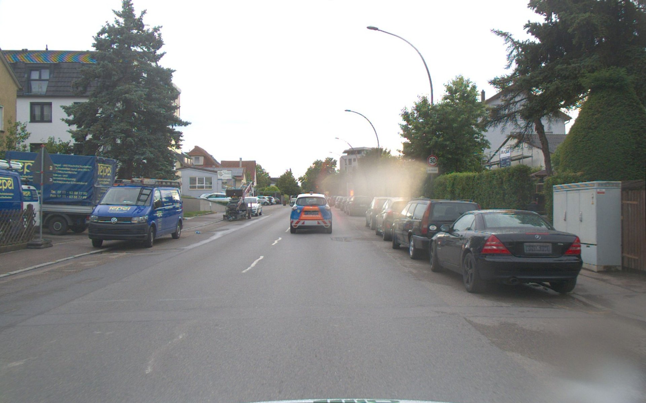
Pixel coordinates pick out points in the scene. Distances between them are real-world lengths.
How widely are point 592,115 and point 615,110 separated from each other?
488 millimetres

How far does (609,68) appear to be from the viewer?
51.0 ft

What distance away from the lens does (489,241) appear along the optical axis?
8.25 meters

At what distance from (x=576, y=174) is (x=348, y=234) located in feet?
29.7

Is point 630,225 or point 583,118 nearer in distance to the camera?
point 630,225

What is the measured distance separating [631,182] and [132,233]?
530 inches

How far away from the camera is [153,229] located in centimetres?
1752

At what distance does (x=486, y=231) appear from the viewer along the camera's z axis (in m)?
8.30

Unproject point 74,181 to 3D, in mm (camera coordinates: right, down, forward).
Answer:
(-9816, -610, 20983)

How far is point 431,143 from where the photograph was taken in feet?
90.9

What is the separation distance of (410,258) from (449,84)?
17742 millimetres

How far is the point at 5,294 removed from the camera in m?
8.98

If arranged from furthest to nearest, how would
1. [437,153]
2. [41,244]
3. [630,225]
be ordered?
1. [437,153]
2. [41,244]
3. [630,225]

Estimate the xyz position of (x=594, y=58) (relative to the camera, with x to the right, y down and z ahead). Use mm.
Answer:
(7262, -3646, 14846)

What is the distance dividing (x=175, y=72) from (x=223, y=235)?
493 inches

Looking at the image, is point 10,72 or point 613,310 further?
point 10,72

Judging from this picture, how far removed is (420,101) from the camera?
2867 centimetres

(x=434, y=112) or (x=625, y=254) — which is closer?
(x=625, y=254)

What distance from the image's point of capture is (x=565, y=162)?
1328cm

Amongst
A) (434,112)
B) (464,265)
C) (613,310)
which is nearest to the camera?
(613,310)

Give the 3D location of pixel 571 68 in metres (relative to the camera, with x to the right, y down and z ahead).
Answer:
(6.86, -3.51, 15.35)

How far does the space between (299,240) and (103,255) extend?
5.94 m

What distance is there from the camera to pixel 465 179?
70.5ft
